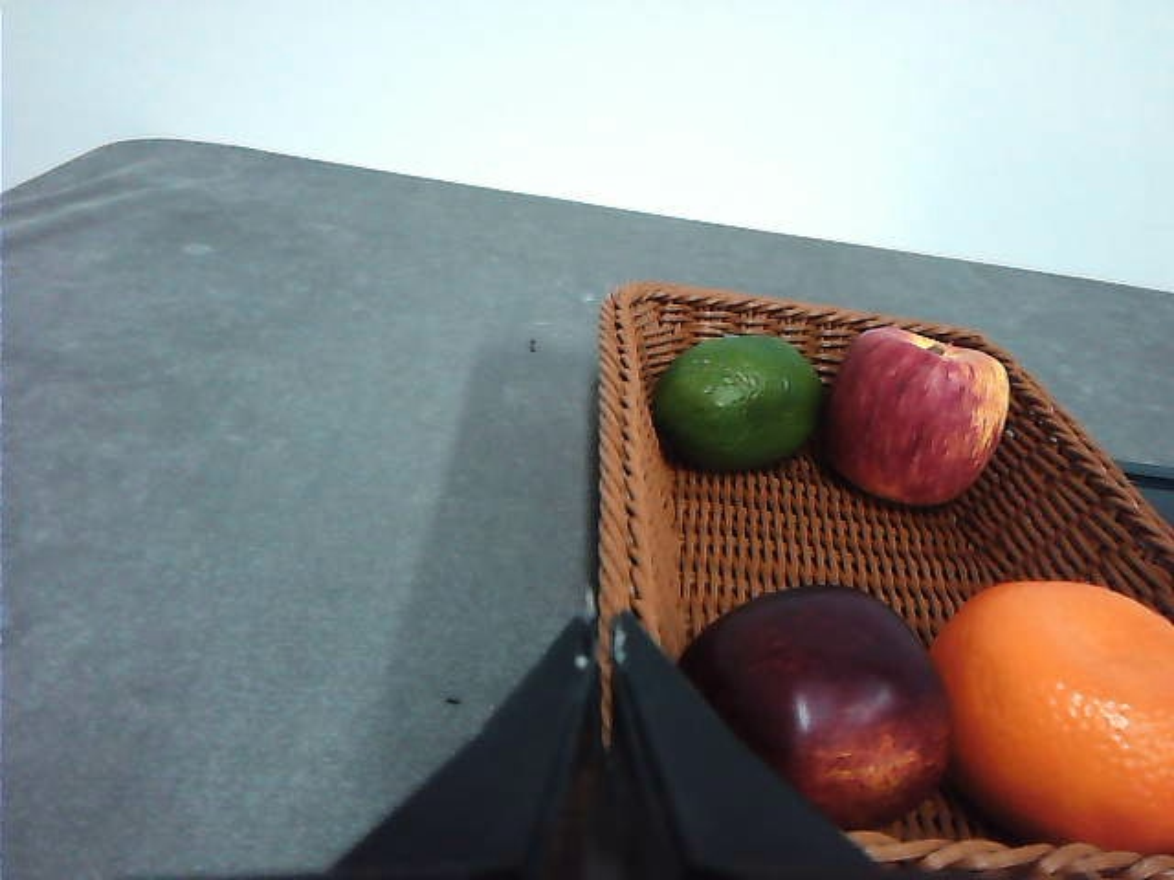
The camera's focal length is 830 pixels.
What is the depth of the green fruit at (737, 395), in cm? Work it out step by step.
Actual span: about 5.8 cm
Edge pixels: (733, 335), (743, 470)
Span in the image = sqrt((743 - 733)^2 + (470 - 335)^2) = 135 px
Depth = focal length * actual span / span in the image = 830 * 5.8 / 135 = 35.7 cm
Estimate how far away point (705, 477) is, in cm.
36.2
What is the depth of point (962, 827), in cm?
23.1
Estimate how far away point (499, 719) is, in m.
0.09
